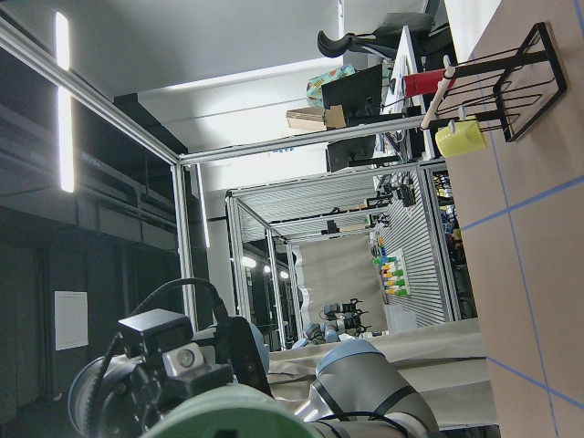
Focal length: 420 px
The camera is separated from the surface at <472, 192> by 1194 millimeters.
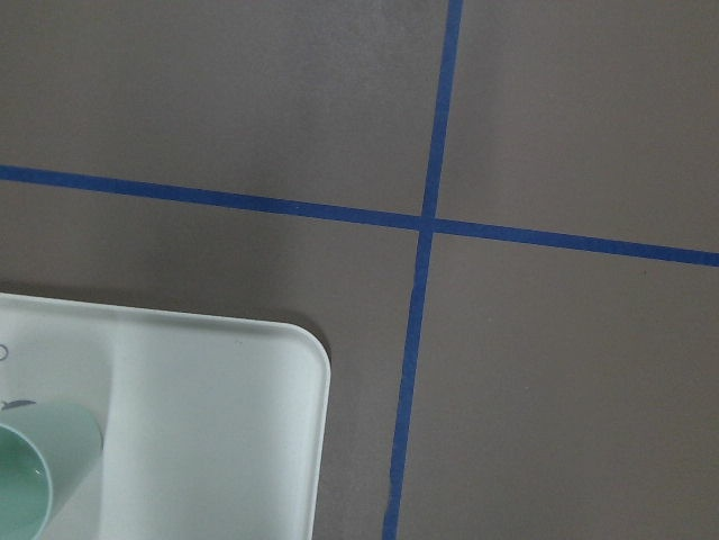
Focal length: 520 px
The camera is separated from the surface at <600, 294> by 378 millimeters.
